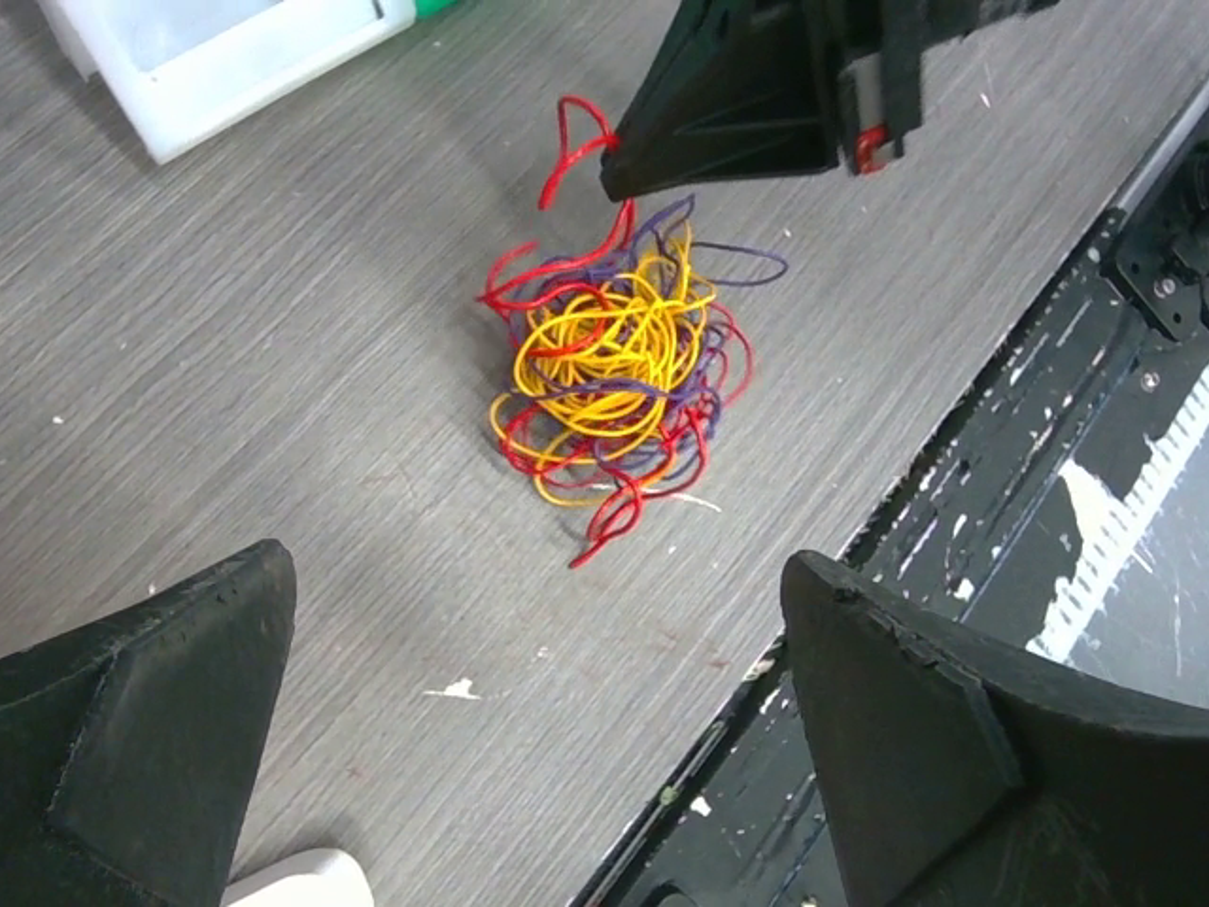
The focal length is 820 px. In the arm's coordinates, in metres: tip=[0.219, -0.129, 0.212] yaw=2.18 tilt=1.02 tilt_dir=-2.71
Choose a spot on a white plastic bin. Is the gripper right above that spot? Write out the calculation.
White plastic bin: at (195, 61)
Going straight down, the gripper lands at: (409, 559)
Offset right in the picture ≈ -0.086 m
Offset up in the picture ≈ 0.177 m
Picture right, in the arm's axes = (cos(yaw), sin(yaw)) = (cos(2.18), sin(2.18)) = (-0.572, 0.820)
Picture up, in the arm's axes = (-sin(yaw), cos(yaw)) = (-0.820, -0.572)
Move = offset right × picture right + offset up × picture up = -0.086 × (-0.572, 0.820) + 0.177 × (-0.820, -0.572) = (-0.096, -0.172) m
Goal = tip + move = (0.219, -0.129) + (-0.096, -0.172) = (0.123, -0.301) m
Length of the move = √((-0.096)² + (-0.172)²) = 0.197 m
Lined up (within 0.02 m)? 0.197 ≥ 0.02, so no
